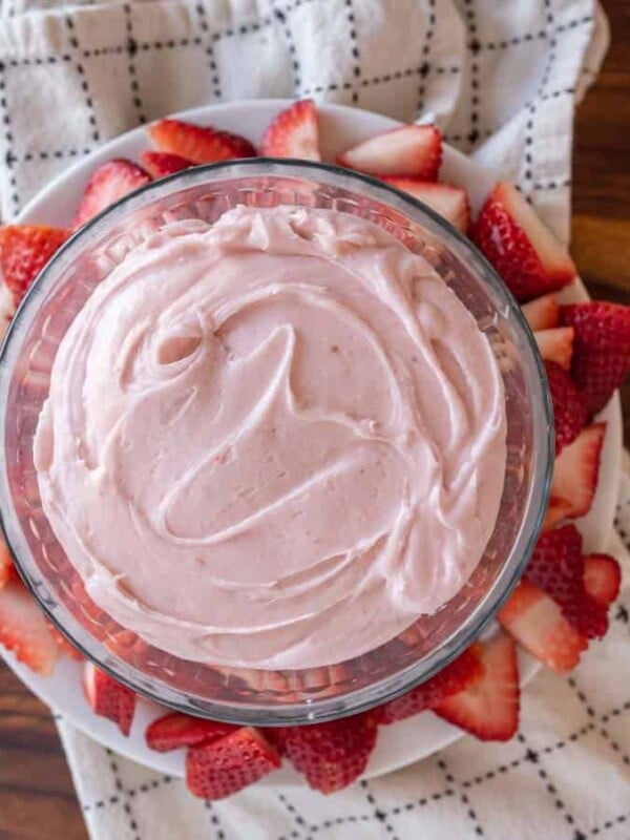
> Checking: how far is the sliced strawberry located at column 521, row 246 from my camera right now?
Looks like 0.503 metres.
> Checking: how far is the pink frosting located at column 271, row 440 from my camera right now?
Looks like 0.437 metres.
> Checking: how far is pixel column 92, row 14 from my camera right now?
Looks like 0.526 metres.
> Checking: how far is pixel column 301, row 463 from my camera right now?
Looks like 0.438 metres.
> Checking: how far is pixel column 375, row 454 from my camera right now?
Looks like 0.439 metres.
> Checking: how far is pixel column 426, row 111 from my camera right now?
Looks like 0.534 metres.
